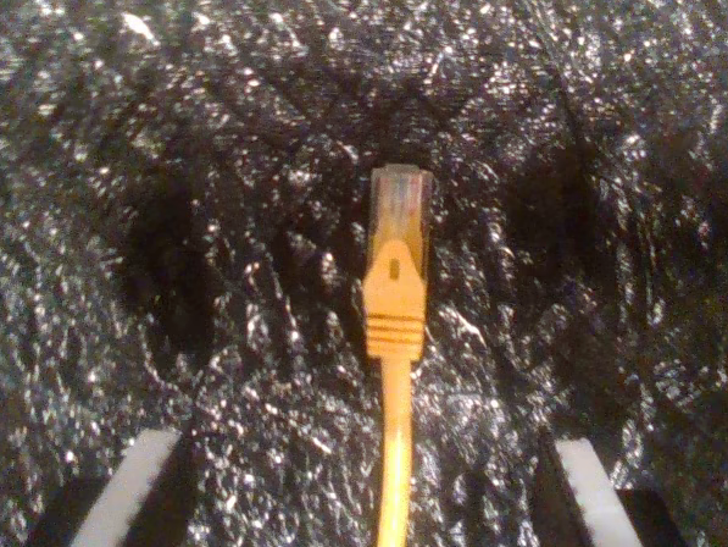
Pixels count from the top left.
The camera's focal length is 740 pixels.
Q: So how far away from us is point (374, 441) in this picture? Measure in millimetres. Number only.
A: 171
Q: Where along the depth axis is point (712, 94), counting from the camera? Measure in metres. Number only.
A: 0.150
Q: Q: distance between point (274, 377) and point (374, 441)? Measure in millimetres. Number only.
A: 28
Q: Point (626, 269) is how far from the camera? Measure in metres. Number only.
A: 0.162
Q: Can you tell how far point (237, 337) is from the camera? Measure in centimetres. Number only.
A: 15.8
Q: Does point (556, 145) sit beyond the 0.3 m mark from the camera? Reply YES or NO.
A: NO
